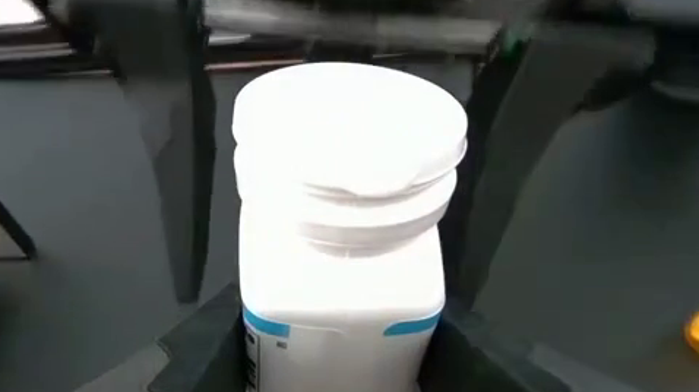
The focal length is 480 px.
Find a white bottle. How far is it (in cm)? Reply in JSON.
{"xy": [348, 129], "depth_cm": 7.4}
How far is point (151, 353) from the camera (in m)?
0.073
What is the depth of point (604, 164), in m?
0.313
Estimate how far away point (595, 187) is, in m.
0.301
